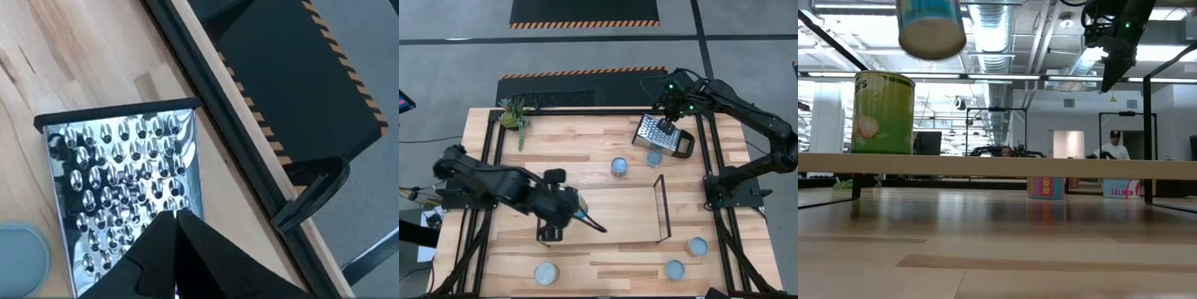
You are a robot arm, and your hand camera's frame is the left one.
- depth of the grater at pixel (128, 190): 27 centimetres
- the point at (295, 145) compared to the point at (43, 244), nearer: The point at (43, 244)
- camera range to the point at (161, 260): 7 centimetres
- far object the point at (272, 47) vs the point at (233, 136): The point at (272, 47)
